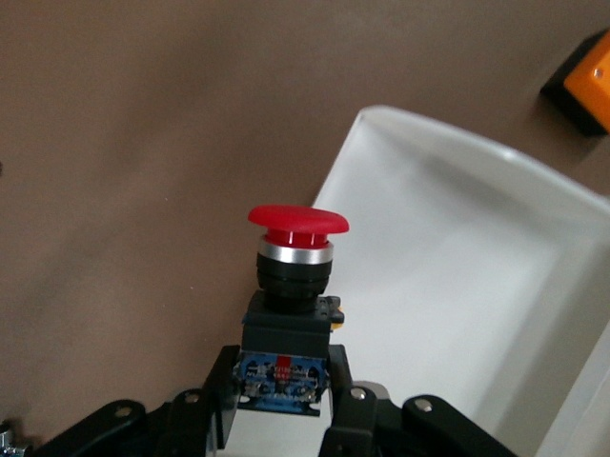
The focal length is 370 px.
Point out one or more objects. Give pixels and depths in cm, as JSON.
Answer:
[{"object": "button", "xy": [290, 306], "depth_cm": 14.0}]

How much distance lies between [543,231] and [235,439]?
26.0 centimetres

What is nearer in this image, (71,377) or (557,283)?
(557,283)

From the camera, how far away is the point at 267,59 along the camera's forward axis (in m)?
0.358

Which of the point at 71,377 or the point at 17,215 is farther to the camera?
the point at 71,377

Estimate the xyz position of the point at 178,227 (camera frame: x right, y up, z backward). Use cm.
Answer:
(-13.1, 0.3, -37.5)

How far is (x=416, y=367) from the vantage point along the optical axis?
0.855 feet

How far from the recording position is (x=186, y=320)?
1.278 feet

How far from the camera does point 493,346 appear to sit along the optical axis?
0.859 feet

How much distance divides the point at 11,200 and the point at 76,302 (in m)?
0.118

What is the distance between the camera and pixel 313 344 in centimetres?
13.7

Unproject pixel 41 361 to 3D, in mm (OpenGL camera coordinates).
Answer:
(-280, -139, -385)

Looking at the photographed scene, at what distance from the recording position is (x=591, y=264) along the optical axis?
252 mm

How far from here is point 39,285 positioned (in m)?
0.373

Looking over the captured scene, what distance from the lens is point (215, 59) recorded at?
1.162 ft

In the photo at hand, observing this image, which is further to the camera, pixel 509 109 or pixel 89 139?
pixel 509 109

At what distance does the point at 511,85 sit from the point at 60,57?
443 mm

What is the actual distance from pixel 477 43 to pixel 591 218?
221mm
